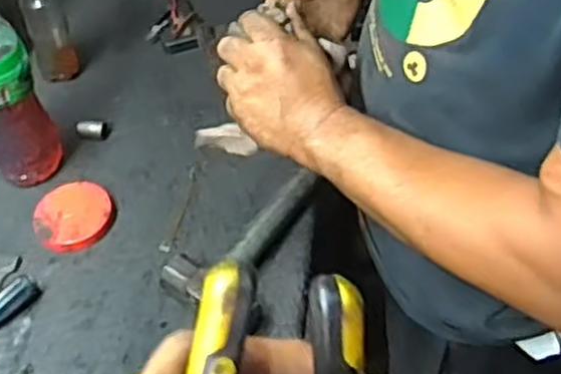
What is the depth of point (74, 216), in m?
0.86
